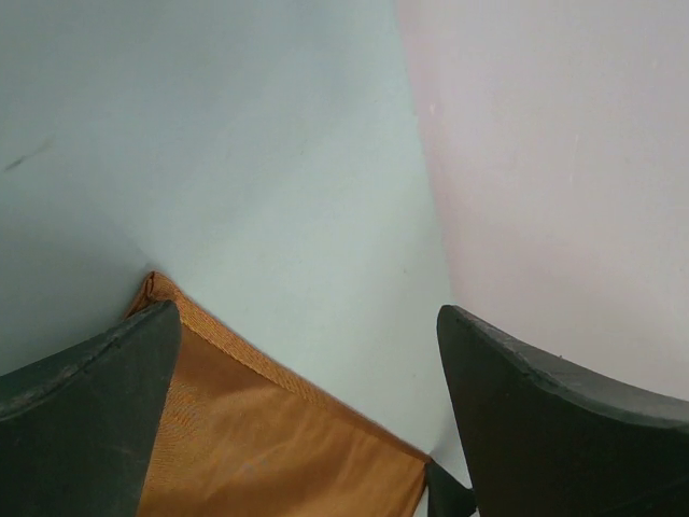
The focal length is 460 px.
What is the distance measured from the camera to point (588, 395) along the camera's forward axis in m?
0.079

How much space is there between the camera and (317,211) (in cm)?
20.8

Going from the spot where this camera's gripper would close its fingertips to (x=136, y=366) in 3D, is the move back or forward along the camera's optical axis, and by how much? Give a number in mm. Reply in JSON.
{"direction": "back", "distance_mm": 34}

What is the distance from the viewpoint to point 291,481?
24.6 cm

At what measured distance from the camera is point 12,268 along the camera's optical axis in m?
0.102

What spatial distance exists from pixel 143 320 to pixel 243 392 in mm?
80

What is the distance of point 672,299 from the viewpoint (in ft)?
1.073

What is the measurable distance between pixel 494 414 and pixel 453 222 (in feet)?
0.873

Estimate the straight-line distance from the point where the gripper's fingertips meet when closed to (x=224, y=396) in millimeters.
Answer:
59

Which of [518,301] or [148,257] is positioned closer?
[148,257]

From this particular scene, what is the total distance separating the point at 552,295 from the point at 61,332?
1.179ft

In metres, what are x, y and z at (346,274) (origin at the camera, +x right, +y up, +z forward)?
(0.000, -0.008, 0.245)

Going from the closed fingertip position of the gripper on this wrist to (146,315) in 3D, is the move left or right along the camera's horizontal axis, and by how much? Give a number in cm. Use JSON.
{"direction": "left", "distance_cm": 4.2}

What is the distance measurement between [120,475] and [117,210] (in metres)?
0.067

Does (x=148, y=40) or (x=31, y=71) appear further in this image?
(x=148, y=40)

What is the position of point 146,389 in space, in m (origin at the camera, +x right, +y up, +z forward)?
(-0.054, -0.036, 0.122)

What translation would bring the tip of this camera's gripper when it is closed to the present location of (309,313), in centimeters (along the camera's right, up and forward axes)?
(-0.3, -0.8, 7.4)

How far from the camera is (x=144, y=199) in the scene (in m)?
0.129

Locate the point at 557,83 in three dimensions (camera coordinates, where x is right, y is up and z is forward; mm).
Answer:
(104, 86, 236)

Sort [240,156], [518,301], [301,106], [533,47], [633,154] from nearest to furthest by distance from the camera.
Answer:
[240,156], [301,106], [533,47], [633,154], [518,301]

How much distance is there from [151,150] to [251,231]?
0.175ft

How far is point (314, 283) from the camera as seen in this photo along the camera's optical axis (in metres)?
0.220

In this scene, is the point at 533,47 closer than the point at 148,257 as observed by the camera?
No

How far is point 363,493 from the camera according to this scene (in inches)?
13.78

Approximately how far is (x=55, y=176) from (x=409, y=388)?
33.3 centimetres

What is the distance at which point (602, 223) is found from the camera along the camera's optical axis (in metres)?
0.298

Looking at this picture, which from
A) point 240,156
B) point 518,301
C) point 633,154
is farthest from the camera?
point 518,301
